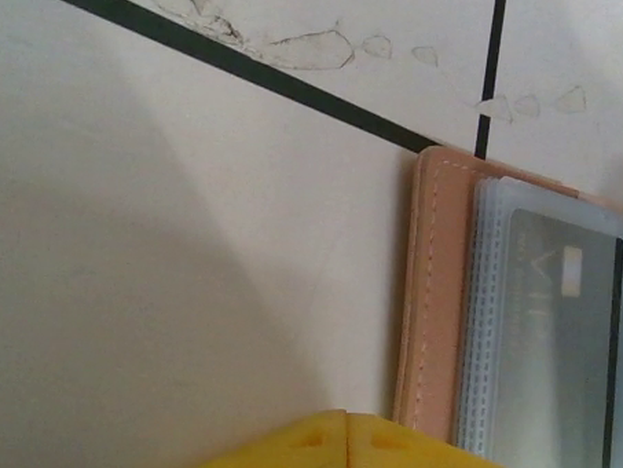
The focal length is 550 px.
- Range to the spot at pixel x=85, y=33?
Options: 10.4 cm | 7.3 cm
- 7.3 cm
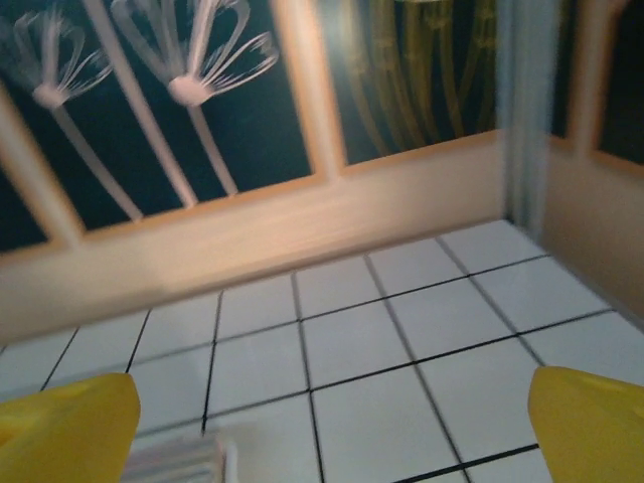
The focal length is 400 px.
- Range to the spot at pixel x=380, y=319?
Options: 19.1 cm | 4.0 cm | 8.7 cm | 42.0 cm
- 42.0 cm
